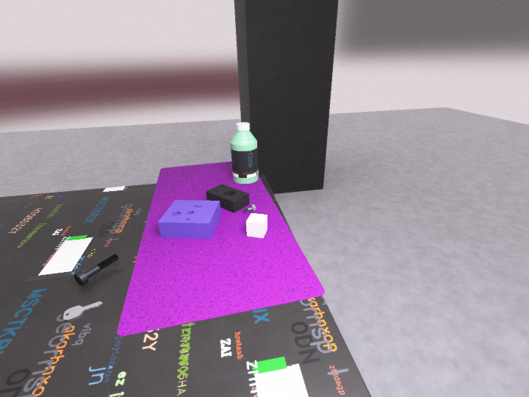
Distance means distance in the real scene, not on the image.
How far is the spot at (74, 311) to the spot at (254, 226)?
Roughly 0.261 meters.
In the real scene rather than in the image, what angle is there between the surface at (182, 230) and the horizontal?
Roughly 90 deg.
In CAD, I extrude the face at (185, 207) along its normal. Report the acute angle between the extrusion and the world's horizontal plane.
Roughly 89 deg.
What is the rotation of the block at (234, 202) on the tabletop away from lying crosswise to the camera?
Roughly 39 deg.
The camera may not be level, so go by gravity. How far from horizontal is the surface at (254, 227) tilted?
Roughly 90 deg.
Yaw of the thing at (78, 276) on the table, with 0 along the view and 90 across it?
Roughly 31 deg.
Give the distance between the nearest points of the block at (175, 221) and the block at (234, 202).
Roughly 0.020 meters.
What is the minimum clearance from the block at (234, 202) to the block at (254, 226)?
Roughly 0.063 meters.
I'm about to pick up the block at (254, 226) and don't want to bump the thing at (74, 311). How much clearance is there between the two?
Roughly 0.223 meters.
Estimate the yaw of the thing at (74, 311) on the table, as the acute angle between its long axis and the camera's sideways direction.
Roughly 29 deg.
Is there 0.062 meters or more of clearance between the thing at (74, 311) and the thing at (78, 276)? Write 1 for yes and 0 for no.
0
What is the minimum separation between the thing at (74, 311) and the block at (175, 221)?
Roughly 0.144 meters.
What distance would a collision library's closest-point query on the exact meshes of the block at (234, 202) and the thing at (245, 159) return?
Roughly 0.065 meters.
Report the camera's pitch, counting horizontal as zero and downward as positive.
Roughly 27 deg.
